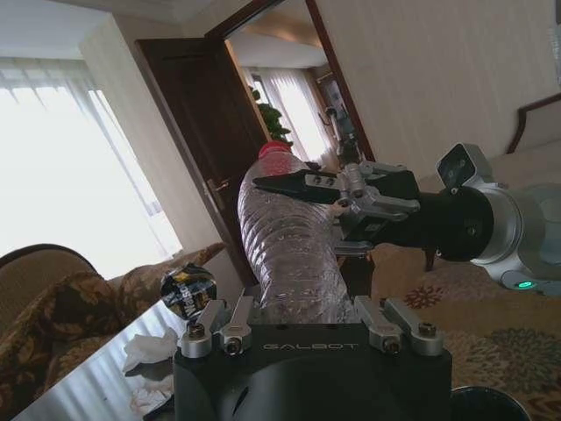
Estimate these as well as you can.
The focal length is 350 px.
(1) What is the direct line distance between the surface at (398, 91) and the surface at (499, 326)? No need to be exact. Say it as you would aloud.
Solution: One hundred fifty-nine centimetres.
(2) How far is the surface at (227, 187) from where the picture was taken? No need to be exact. Say it as you would aloud.
Solution: Two hundred forty-nine centimetres.
(3) How far off is the surface at (398, 91) from whoever took this picture? No need to be exact. Say it as you would aloud.
Solution: Two hundred thirty-one centimetres.
(4) For the log: distance between the surface at (227, 187) and the can @ (189, 290)? No need to be exact. Say it as you would aloud.
Solution: One hundred ninety-one centimetres.
(5) Distance from the surface at (25, 133) to the surface at (476, 373)? No need to be exact. Say it as you would aloud.
Solution: Two hundred ninety-nine centimetres.
(6) In three-dimensional space, how far apart are the surface at (369, 103) and the surface at (487, 102)? No need to be exact. Say it as you would aloud.
Solution: Seventy-two centimetres.
(7) Am I right that the can @ (189, 290) is closer to the camera than the surface at (476, 373), or not? Reply YES or NO.
Solution: YES.
